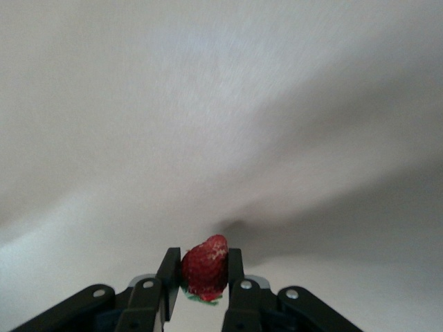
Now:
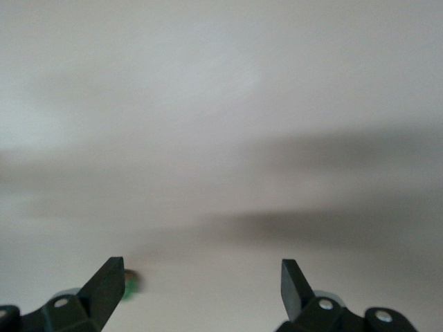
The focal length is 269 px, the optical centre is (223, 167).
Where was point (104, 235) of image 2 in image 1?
[121, 213]
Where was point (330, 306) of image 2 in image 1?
on the gripper
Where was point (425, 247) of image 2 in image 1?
out of view
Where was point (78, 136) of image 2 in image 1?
[39, 89]
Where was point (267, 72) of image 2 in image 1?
out of view
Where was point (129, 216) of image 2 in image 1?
[139, 170]
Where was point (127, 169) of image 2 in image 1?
[110, 102]
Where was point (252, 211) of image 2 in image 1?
[316, 67]
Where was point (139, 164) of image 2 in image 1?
[121, 85]
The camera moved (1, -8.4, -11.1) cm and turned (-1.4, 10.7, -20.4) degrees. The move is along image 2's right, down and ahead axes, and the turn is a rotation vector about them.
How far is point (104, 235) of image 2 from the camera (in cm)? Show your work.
Match in image 1: (121, 213)
Lens distortion: small
With the camera's turn undone = (121, 213) rotated by (1.4, -10.7, 20.4) degrees = (50, 159)
Parallax in y = 159 - 235 = -76 px
Pixels from centre = 159 - 167 = -8 px
Depth = (focal length × move down - pixels from centre × move ahead) / parallax = (269 × (-8.4) - (-8) × (-11.1)) / (-76) = (-2259.6 - 88.8) / (-76) = -2348.4 / (-76) = 30.9 cm
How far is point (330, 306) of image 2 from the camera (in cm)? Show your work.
Match in image 1: it moves with the camera, so can't triangulate
Depth ≈ 10.2 cm
